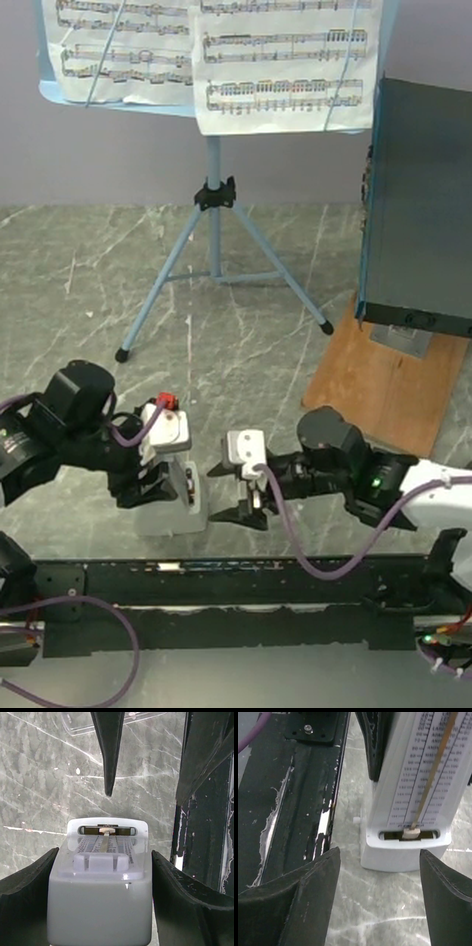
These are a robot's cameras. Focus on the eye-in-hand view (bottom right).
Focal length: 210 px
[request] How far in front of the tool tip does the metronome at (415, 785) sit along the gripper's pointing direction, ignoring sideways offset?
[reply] approx. 2.9 centimeters
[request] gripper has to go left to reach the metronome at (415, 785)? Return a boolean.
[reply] false
